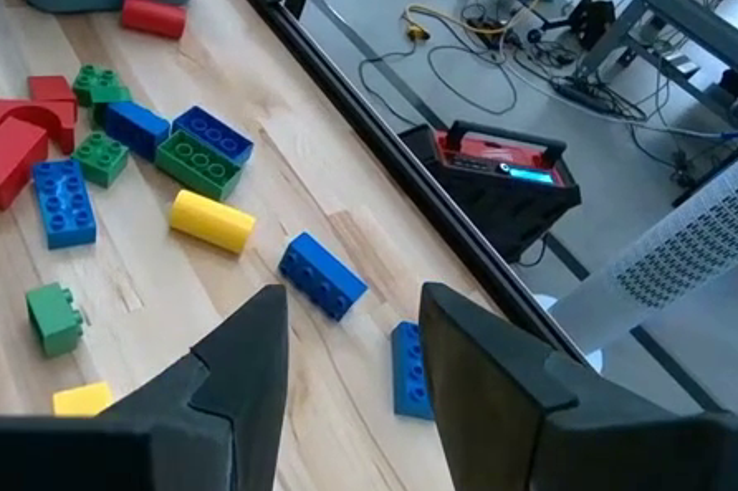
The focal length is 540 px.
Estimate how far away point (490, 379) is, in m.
0.072
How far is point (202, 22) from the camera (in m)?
0.597
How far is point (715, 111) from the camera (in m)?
2.751
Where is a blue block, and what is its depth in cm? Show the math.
Location: (321, 278)
Endpoints: (288, 248), (352, 304)
Size in the image = sqrt((352 - 288)^2 + (304 - 248)^2) = 85 px
Actual size ≈ 6.1 cm
Distance from the camera = focal length * actual size / size in the image = 540 * 6.1 / 85 = 38.8 cm
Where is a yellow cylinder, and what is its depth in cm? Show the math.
Location: (209, 220)
Endpoints: (172, 205), (248, 236)
Size in the image = sqrt((248 - 172)^2 + (236 - 205)^2) = 82 px
Actual size ≈ 5.9 cm
Distance from the camera = focal length * actual size / size in the image = 540 * 5.9 / 82 = 38.9 cm
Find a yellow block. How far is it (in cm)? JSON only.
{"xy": [80, 402], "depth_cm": 28.6}
